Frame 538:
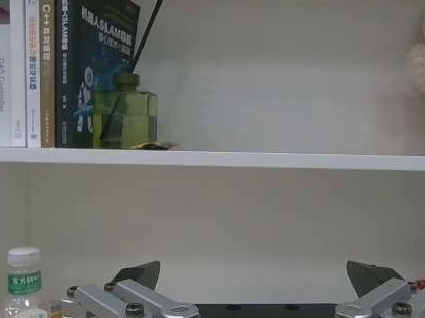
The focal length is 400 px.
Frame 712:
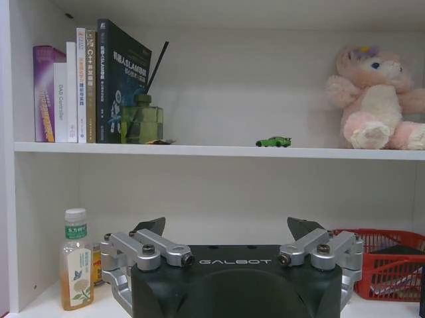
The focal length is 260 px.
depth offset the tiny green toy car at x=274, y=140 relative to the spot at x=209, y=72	-13 centimetres
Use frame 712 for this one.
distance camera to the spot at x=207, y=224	76 centimetres
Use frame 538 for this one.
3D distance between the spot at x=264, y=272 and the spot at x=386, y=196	27 centimetres
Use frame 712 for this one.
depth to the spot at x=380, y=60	63 centimetres
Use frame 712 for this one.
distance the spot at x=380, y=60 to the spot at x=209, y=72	43 centimetres
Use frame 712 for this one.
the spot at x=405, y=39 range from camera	71 centimetres
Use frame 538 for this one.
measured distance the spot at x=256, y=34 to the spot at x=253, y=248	39 centimetres
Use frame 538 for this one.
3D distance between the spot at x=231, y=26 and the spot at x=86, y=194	41 centimetres
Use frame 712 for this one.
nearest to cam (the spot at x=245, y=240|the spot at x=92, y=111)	the spot at x=92, y=111
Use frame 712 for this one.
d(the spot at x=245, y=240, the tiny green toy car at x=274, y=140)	32 centimetres
